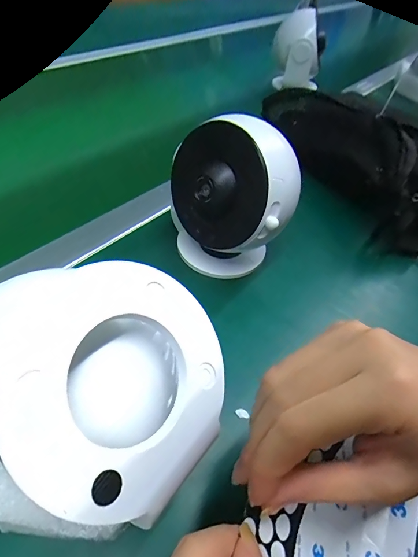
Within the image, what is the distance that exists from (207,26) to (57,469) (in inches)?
36.09

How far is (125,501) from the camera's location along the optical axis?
11.4 cm

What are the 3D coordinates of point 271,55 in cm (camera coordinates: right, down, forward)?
(11.6, -41.2, 65.4)

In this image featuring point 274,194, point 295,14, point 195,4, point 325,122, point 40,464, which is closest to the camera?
point 40,464

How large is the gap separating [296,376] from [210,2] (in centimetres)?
86.2

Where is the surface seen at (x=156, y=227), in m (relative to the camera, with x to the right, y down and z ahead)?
(-0.049, -0.048, 0.329)

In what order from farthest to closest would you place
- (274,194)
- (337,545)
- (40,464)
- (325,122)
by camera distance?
(325,122), (274,194), (337,545), (40,464)

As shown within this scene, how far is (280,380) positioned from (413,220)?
0.28m

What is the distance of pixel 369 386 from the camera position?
121 mm

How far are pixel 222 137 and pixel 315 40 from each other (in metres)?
0.46

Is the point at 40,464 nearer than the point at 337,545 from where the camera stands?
Yes

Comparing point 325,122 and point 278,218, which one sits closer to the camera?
point 278,218

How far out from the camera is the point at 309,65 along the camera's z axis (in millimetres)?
612

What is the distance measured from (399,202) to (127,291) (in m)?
0.31

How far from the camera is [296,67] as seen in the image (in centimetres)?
62.2

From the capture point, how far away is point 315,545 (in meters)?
0.16

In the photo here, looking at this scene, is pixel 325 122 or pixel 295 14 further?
pixel 295 14

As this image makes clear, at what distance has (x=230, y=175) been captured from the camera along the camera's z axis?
26.2 cm

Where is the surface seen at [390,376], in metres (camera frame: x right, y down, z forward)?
(0.062, 0.033, 0.119)

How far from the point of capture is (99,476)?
11.0 cm

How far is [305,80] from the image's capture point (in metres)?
0.64

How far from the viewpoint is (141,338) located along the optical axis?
0.482ft
